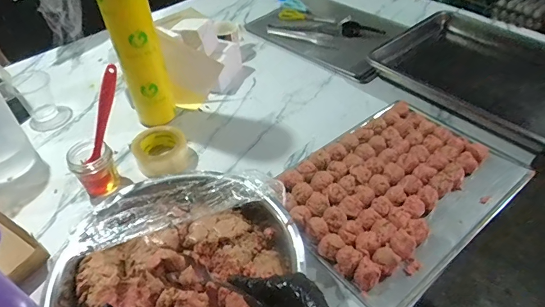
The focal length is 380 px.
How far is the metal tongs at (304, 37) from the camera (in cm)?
118.6
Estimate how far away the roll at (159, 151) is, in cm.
80.9
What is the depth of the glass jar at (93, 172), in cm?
75.3
